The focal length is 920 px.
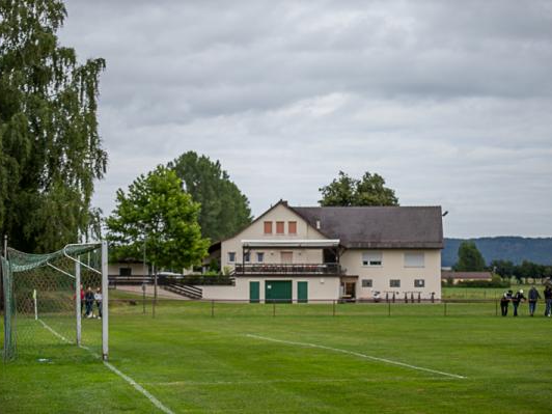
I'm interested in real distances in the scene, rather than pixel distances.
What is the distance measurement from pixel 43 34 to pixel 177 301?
23.1 m

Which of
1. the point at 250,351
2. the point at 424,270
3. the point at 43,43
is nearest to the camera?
the point at 250,351

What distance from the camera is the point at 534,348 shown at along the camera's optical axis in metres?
26.0

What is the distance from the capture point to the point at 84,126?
54.0 m

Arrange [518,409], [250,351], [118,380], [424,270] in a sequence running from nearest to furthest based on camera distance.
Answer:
[518,409] → [118,380] → [250,351] → [424,270]

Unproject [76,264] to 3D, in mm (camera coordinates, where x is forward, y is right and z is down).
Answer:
(27824, -6011, 1718)

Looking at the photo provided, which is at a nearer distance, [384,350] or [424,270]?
[384,350]

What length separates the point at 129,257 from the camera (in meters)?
79.0

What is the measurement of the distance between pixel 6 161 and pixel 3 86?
491 cm

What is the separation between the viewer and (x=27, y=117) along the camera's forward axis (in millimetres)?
51438

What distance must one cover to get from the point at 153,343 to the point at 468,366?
37.3ft

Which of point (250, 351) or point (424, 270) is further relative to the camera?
point (424, 270)

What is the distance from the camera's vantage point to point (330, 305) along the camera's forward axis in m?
62.9

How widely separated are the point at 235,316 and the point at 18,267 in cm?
2765

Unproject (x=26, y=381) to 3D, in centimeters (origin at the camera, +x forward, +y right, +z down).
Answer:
(1823, -492, 344)

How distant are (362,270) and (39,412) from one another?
216ft

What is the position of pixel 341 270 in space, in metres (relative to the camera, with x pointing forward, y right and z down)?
(77.54, 5.53, 5.32)

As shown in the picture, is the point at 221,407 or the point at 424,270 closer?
the point at 221,407

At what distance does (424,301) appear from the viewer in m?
75.9

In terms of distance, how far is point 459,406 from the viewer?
14315mm

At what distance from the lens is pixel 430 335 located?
32039 mm

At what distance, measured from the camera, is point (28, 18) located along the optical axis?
178 feet

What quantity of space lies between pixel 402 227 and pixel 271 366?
6023 centimetres
